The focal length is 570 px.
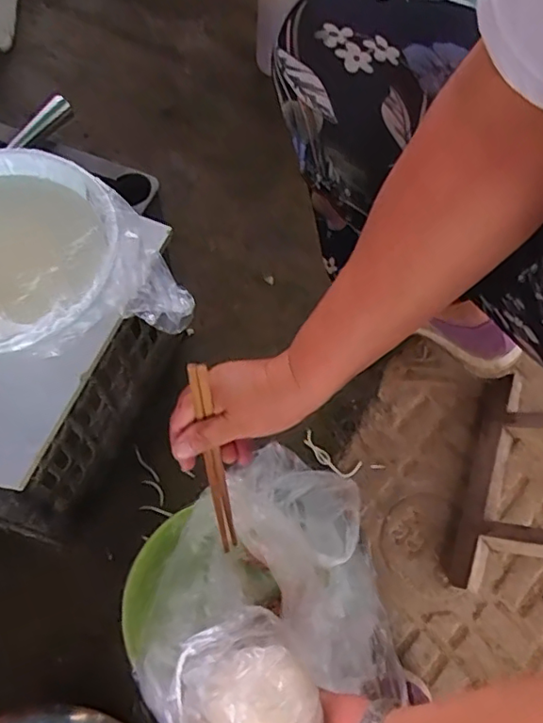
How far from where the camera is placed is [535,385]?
812 mm

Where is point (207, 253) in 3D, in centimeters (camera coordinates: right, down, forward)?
(-9.3, -15.8, 84.1)

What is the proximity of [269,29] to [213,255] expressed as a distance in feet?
1.312

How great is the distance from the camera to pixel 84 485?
0.667 m

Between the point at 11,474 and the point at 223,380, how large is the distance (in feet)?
0.550

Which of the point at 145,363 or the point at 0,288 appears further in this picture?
the point at 145,363

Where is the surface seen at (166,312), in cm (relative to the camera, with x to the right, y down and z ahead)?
(-8.6, -4.0, 46.8)

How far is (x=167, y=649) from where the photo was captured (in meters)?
0.515

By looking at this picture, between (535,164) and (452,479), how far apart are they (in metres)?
0.492

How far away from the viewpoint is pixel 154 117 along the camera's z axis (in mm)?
956

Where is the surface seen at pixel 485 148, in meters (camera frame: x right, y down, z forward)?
(0.117, -0.117, 0.315)

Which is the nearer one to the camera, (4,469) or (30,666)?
(4,469)

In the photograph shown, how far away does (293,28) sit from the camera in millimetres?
419

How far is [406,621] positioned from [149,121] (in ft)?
2.737

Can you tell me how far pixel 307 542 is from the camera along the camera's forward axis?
536 mm

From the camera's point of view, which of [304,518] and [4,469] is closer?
[4,469]

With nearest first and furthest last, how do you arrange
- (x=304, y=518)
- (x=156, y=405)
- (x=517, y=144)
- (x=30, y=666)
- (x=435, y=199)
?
(x=517, y=144), (x=435, y=199), (x=304, y=518), (x=30, y=666), (x=156, y=405)

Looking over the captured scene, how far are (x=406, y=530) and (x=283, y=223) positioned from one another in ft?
1.541

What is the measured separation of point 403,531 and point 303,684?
317mm

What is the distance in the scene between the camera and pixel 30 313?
0.410m

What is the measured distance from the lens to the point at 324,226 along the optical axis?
0.584 metres

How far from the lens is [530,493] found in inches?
28.18

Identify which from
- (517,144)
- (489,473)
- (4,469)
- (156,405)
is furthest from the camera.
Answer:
(156,405)
